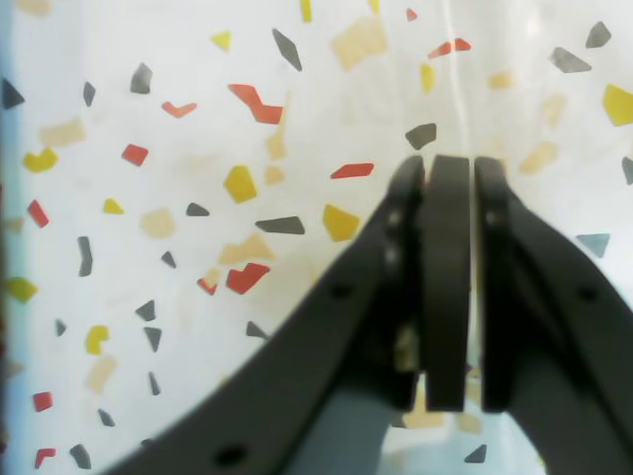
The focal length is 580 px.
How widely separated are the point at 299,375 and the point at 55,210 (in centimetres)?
19.5

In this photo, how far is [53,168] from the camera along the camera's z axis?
9.46 inches

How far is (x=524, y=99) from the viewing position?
17.4cm

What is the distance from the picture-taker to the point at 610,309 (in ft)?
0.242

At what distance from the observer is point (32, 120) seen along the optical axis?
241mm

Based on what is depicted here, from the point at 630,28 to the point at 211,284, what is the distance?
6.49 inches

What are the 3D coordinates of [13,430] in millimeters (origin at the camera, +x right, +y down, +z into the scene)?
(-116, 78, 265)

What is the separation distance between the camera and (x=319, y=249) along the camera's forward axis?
20.6cm

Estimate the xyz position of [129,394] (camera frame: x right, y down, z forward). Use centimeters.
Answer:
(-6.7, 6.0, 24.2)

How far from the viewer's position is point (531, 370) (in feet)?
0.276

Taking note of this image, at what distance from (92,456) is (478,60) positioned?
209mm

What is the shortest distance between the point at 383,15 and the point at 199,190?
0.088 m

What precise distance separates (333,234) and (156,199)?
0.066 m

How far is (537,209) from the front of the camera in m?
0.177

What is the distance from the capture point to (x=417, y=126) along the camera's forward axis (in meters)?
0.189

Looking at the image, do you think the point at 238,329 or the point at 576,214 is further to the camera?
the point at 238,329

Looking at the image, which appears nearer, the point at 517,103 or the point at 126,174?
the point at 517,103

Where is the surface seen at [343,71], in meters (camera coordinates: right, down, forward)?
(0.010, -0.054, 0.195)

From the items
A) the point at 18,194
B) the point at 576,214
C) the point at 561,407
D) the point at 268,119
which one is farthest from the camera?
the point at 18,194

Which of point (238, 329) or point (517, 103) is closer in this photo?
point (517, 103)

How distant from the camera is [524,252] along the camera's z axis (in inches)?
3.49

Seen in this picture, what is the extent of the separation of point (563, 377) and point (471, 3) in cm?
14.2

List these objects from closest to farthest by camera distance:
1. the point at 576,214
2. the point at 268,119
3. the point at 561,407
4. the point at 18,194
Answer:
the point at 561,407 < the point at 576,214 < the point at 268,119 < the point at 18,194
